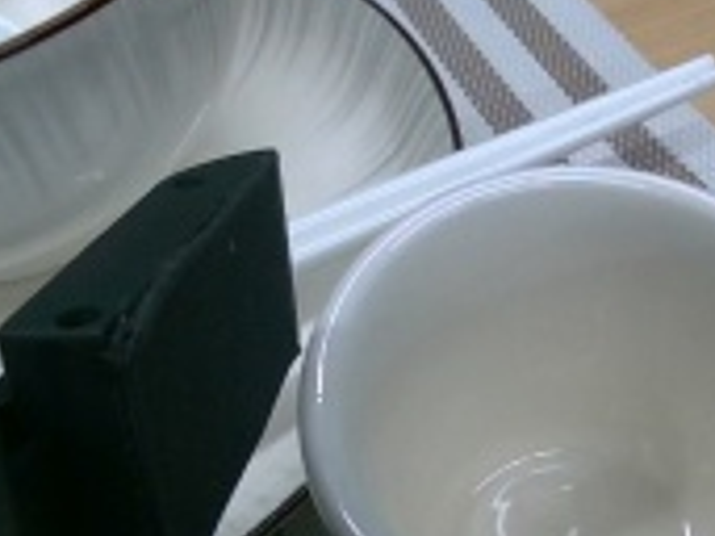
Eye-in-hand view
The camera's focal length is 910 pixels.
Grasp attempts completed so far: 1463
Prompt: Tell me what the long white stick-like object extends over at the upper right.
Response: It extends over the striped placemat.

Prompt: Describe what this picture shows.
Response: A blurry close-up shows a dark block-like part, likely a gripper finger, near a white cup, a dark-rimmed bowl and a long white stick-like object, with a striped placemat and a wooden surface behind.

Prompt: Looking at this photo, what's the depth of the small white teacup located at x=587, y=420? Tell me briefly.
Response: Roughly 14.7 cm.

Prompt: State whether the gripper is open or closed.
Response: It can't be determined, because only one dark finger-like part is in view.

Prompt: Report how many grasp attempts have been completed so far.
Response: So far, 1463 grasp attempts have been completed.

